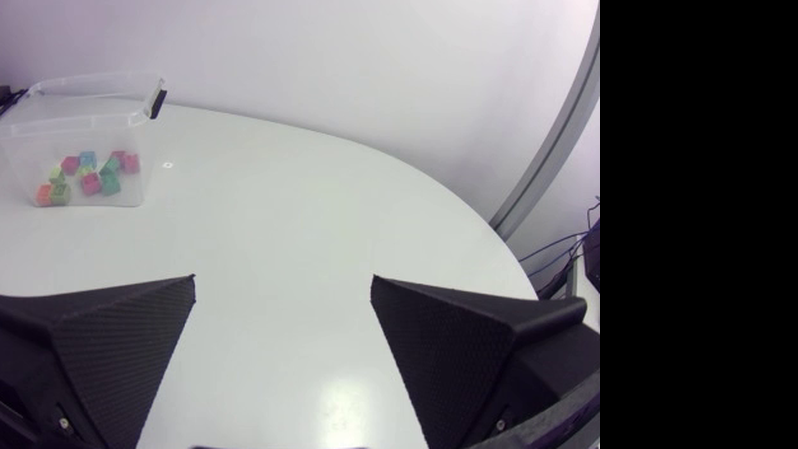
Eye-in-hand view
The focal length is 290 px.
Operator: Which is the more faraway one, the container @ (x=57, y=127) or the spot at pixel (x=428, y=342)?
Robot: container @ (x=57, y=127)
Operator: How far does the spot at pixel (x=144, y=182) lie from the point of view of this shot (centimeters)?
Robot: 41.4
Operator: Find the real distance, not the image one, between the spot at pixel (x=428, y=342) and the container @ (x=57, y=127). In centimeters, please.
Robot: 41.8
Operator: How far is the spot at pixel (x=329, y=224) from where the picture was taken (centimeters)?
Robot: 49.1
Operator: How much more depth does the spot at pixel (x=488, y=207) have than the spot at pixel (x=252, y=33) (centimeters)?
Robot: 30.0
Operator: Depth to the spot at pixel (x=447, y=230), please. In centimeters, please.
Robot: 55.5
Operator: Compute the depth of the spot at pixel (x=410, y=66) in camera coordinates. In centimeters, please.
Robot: 58.3
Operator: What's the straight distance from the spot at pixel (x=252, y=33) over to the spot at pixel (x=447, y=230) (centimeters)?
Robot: 62.0
